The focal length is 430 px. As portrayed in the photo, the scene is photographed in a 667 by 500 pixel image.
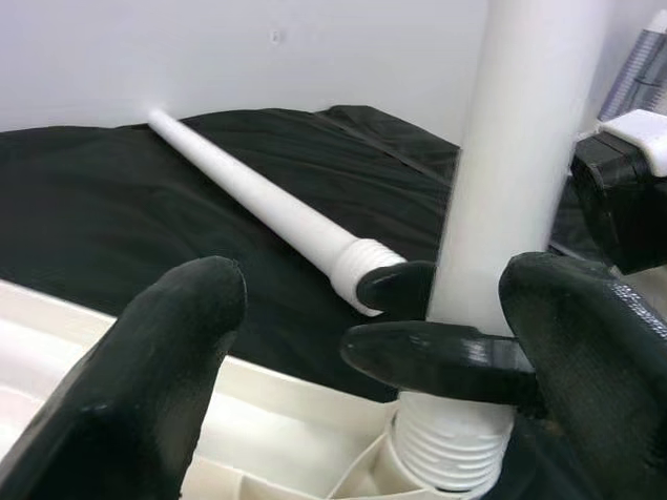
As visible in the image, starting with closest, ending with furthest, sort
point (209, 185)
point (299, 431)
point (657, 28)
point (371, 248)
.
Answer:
point (299, 431), point (371, 248), point (209, 185), point (657, 28)

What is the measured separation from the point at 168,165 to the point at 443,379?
0.408 meters

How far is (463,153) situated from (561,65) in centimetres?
4.0

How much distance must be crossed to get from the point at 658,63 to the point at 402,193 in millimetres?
944

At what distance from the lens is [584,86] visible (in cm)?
13.4

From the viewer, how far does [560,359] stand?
0.077 meters

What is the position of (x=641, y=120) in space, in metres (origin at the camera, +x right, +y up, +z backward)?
(0.116, 0.049, -0.159)

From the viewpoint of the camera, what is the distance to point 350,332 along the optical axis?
146 mm

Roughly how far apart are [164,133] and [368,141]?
27.4 centimetres

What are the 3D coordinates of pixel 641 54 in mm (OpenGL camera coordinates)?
(759, 484, -1040)

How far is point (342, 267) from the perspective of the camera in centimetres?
30.1

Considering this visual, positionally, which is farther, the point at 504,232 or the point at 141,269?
the point at 141,269

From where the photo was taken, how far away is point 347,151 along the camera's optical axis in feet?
1.873

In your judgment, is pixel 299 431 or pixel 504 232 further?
pixel 299 431

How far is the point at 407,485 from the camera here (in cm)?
16.5

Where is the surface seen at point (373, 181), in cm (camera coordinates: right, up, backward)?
(4.7, 8.2, -51.2)

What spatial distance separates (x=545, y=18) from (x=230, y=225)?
0.305m

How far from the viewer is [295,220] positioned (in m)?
0.349

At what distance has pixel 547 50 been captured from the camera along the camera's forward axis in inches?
5.09

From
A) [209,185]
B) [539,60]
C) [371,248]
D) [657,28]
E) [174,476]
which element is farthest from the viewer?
[657,28]

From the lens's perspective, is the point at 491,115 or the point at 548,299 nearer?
the point at 548,299

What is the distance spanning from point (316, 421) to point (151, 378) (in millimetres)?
189

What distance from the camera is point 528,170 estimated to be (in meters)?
0.140
